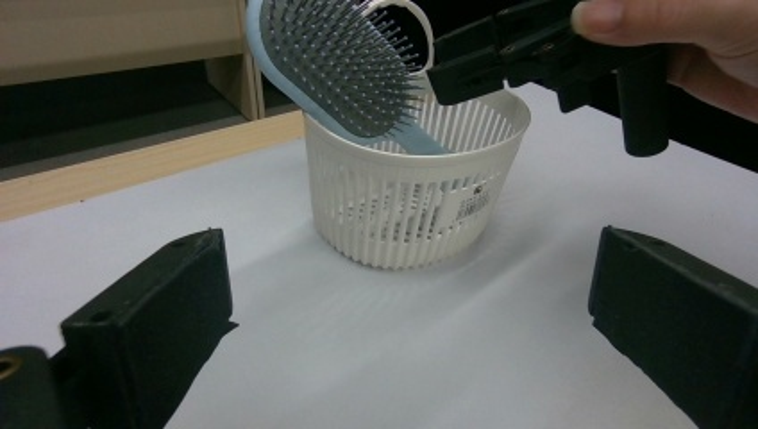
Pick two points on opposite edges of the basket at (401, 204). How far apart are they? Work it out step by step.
Real size ≈ 13.6 cm
Edges: (309, 183), (509, 167)
Size in pixels = √((509 − 309)² + (183 − 167)²) = 201 px
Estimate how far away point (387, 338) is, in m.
0.241
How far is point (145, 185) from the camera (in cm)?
33.4
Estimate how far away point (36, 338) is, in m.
0.219
